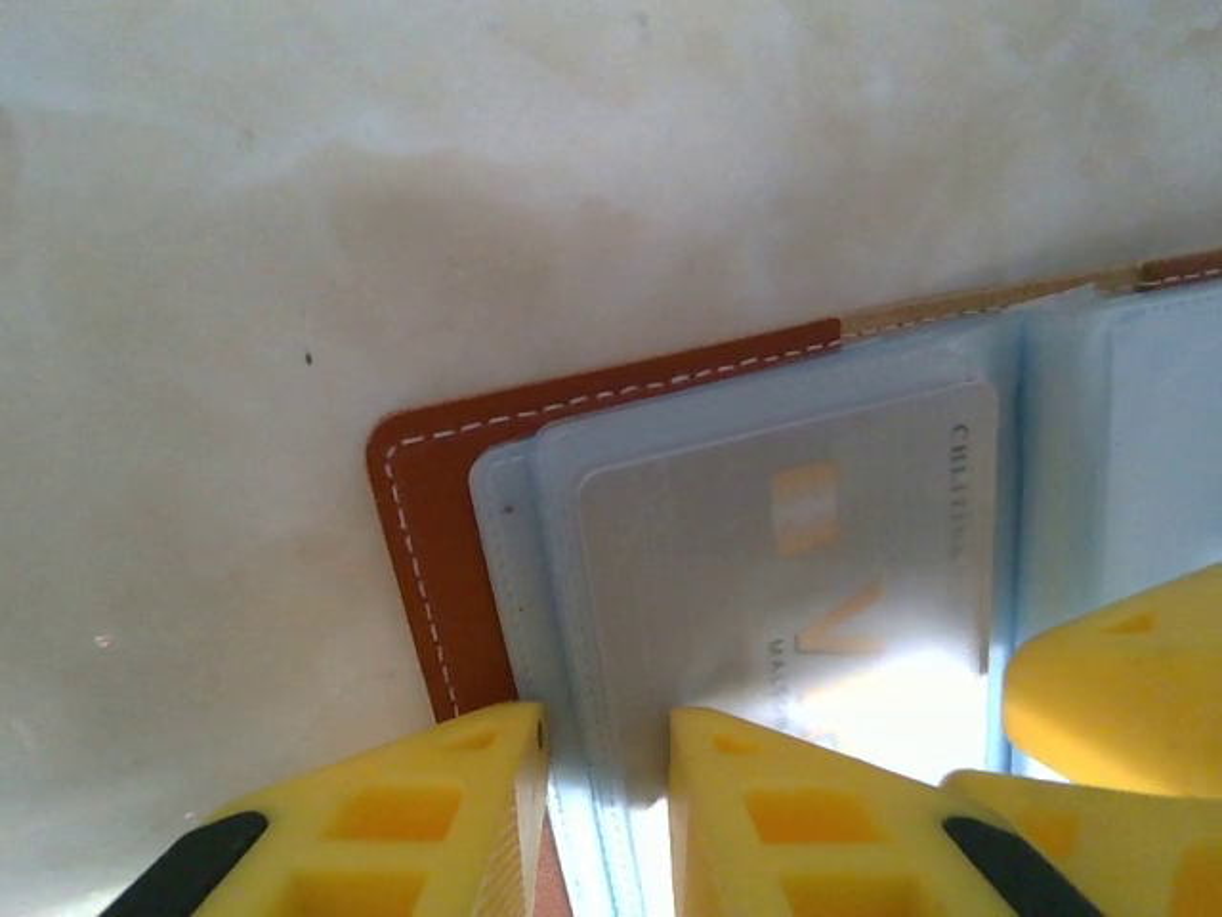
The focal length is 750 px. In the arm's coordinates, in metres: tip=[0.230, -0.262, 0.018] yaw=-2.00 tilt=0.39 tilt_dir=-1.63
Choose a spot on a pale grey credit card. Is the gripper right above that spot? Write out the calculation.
Pale grey credit card: pixel (800, 545)
Spot straight below the gripper: (603, 737)
Offset right in the image ~ 0.026 m
Offset up in the image ~ 0.023 m
Image right, in the arm's axes = (cos(yaw), sin(yaw)) = (cos(-2.00), sin(-2.00)) = (-0.416, -0.909)
Image up, in the arm's axes = (-sin(yaw), cos(yaw)) = (0.909, -0.416)
Move = offset right * image right + offset up * image up = 0.026 * (-0.416, -0.909) + 0.023 * (0.909, -0.416) = (0.010, -0.033) m
New position = tip + move = (0.230, -0.262) + (0.010, -0.033) = (0.240, -0.295) m
Distance to move = sqrt(0.010**2 + (-0.033)**2) = 0.034 m
Lined up (within 0.02 m)? 0.034 >= 0.02, so no
